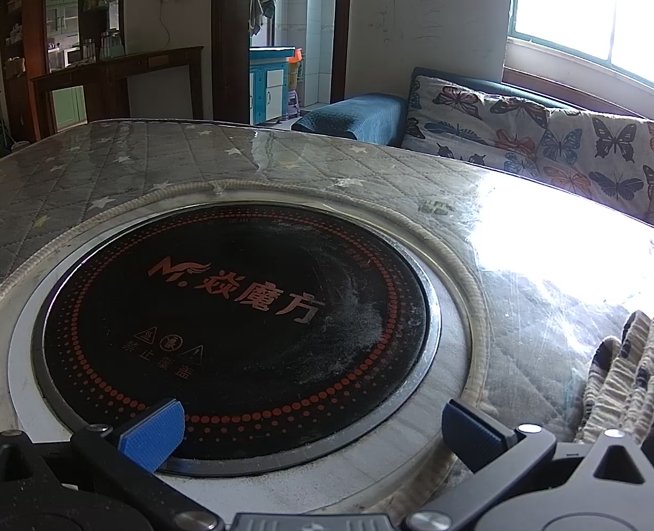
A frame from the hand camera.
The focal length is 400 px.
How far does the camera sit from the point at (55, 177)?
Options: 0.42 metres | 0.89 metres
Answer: 0.42 metres
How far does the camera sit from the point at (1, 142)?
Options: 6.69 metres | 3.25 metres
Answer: 3.25 metres
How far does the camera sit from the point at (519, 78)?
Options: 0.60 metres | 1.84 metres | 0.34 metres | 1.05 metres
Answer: 1.84 metres
